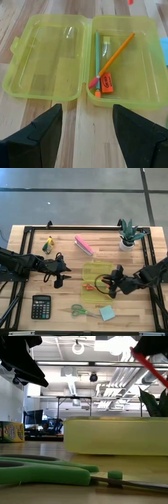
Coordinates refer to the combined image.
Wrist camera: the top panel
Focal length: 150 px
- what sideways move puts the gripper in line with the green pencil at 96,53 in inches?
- right: 1.3 in
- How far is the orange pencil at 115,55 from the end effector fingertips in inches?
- 9.2 in
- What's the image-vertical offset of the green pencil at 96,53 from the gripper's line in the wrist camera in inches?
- up: 0.4 in
